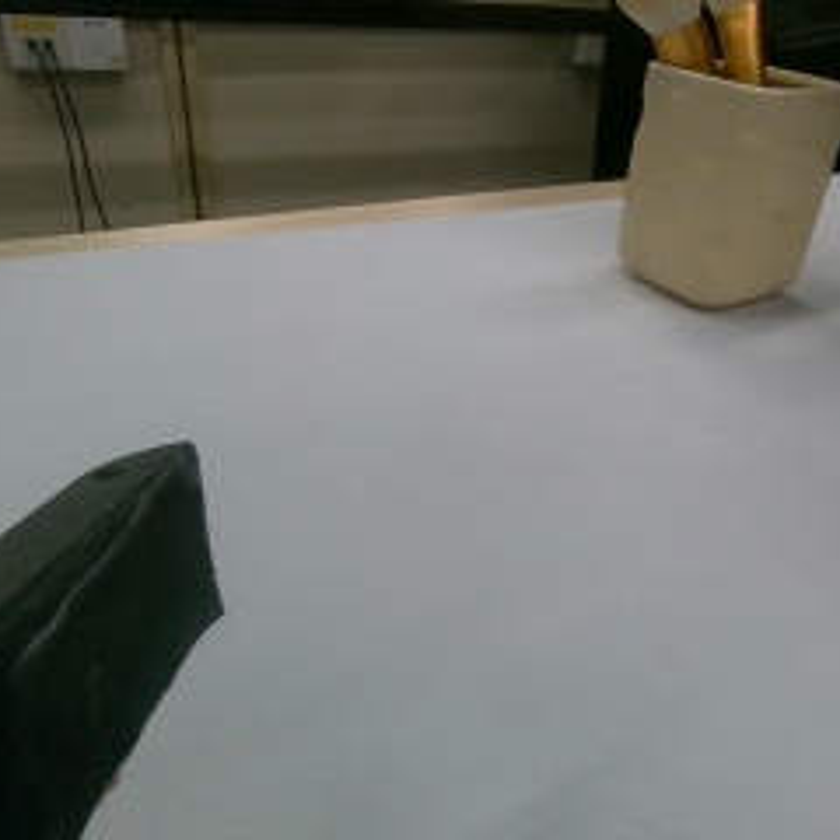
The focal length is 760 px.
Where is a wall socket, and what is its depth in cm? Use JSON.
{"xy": [85, 40], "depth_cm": 122.5}
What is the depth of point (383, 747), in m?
0.174
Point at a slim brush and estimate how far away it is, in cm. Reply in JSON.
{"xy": [740, 50], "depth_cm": 35.9}
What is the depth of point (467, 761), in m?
0.173
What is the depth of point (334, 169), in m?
1.596
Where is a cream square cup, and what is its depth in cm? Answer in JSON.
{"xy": [733, 141], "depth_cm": 34.6}
